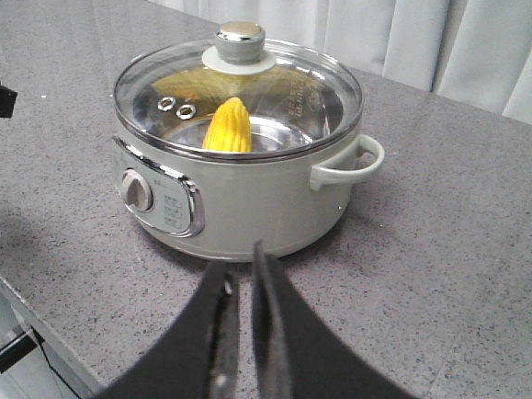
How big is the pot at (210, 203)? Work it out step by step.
Physical size ≈ 23.5 cm
Edge pixels: (120, 191), (361, 98)
Size in the image = √((361 - 120)² + (191 - 98)²) = 258 px
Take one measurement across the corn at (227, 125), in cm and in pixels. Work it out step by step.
Physical size ≈ 4.2 cm
Edge pixels: (209, 125), (249, 125)
Size in the image = 249 - 209 = 40 px
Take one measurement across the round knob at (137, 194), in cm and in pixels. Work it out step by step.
Physical size ≈ 3.8 cm
Edge pixels: (126, 171), (145, 211)
Size in the image = √((145 - 126)² + (211 - 171)²) = 44 px
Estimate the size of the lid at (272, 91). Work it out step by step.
Physical size ≈ 23.1 cm
Edge pixels: (115, 91), (360, 91)
Size in the image = 360 - 115 = 245 px
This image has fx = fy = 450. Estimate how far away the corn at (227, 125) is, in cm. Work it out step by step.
Distance from the camera = focal length × physical size / size in the image = 450 × 4.2 / 40 = 47.2 cm
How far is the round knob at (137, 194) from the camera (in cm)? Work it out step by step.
Distance from the camera = focal length × physical size / size in the image = 450 × 3.8 / 44 = 38.9 cm
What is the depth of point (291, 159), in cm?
35.3
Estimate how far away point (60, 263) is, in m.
0.439
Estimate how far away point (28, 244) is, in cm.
45.8
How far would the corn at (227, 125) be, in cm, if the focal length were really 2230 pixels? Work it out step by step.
Distance from the camera = focal length × physical size / size in the image = 2230 × 4.2 / 40 = 234.2 cm
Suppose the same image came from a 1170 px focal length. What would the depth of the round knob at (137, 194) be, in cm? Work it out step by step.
Distance from the camera = focal length × physical size / size in the image = 1170 × 3.8 / 44 = 101.0 cm
